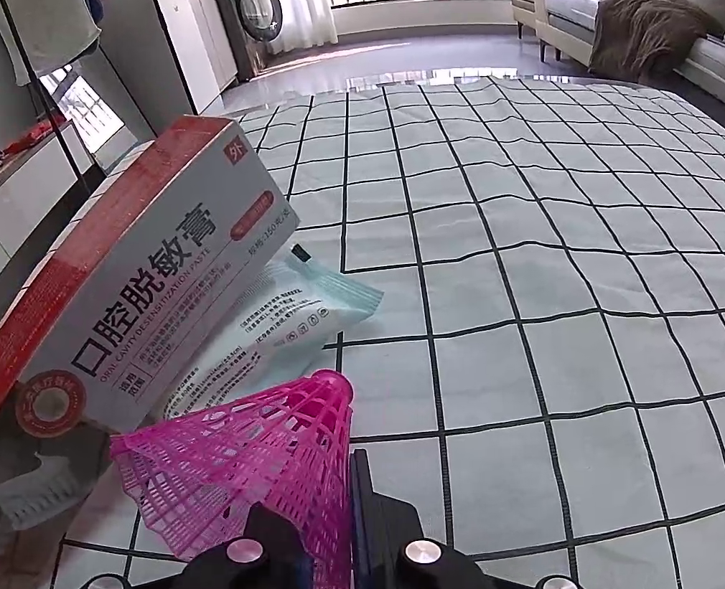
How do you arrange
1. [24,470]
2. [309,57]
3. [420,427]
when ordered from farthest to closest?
1. [309,57]
2. [420,427]
3. [24,470]

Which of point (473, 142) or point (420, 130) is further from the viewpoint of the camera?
point (420, 130)

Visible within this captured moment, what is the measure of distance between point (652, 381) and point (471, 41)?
3.12 metres

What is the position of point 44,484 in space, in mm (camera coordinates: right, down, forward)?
(-107, 60, 109)

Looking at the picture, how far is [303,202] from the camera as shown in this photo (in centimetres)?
28.3

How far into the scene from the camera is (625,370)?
15.4cm

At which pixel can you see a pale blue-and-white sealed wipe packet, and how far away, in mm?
(270, 324), 157 mm

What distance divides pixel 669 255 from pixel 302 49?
328.4 centimetres

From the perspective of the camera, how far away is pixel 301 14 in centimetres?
265.5

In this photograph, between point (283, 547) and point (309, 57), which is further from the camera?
point (309, 57)

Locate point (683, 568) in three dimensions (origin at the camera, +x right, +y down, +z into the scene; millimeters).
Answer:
(109, 82, 94)

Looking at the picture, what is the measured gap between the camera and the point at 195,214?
0.415ft

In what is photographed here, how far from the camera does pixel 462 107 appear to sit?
1.247 feet

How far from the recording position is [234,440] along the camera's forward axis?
0.10 metres

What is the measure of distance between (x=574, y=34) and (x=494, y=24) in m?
1.51

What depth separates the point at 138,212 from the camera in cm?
11.3

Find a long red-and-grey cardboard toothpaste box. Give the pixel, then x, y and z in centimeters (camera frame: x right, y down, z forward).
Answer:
(97, 342), at (-7.8, 1.2, 11.4)

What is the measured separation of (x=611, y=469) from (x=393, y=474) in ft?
0.25

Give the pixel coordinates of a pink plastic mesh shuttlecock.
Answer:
[255,457]

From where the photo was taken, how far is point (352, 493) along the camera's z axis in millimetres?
92
